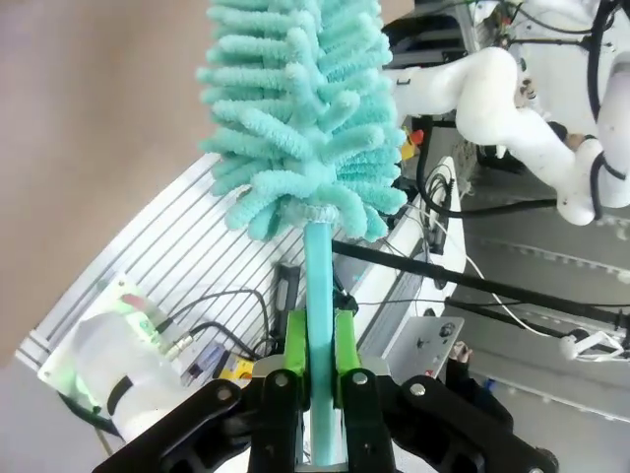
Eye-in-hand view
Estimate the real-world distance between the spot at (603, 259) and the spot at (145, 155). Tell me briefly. Going straight from the spot at (603, 259) to the spot at (145, 155) covers 3247 millimeters.
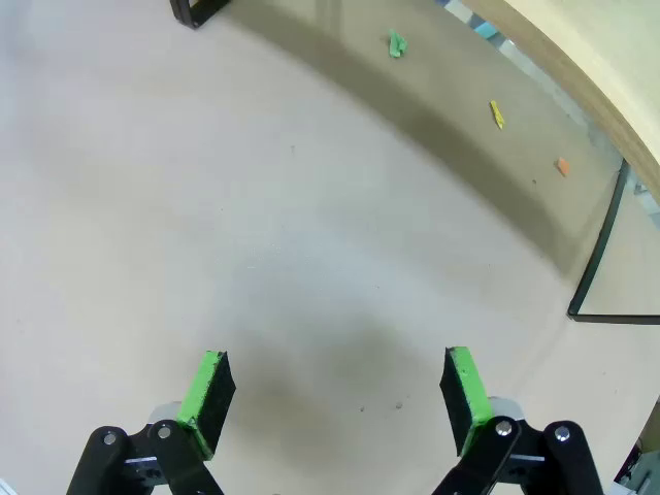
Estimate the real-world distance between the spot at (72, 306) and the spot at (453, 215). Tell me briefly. Going straight from the spot at (72, 306) to the spot at (453, 215) covers 286 millimeters.
